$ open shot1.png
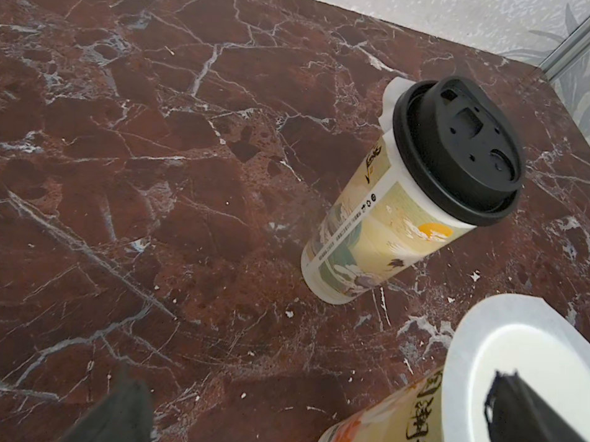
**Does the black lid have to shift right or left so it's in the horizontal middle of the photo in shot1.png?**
left

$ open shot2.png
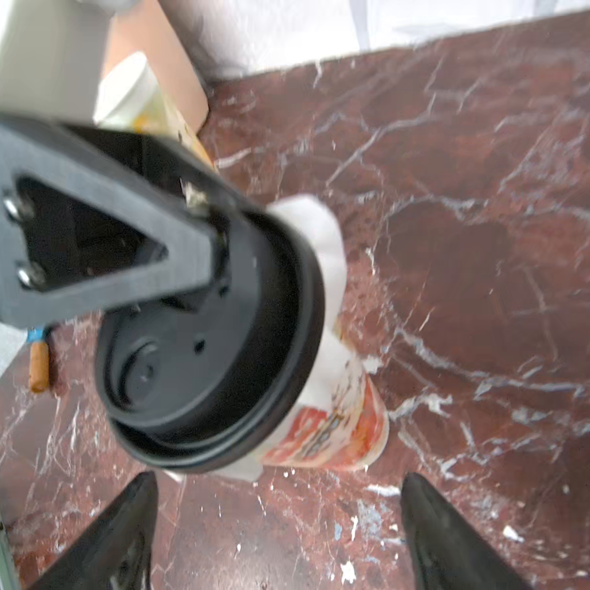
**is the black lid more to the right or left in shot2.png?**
left

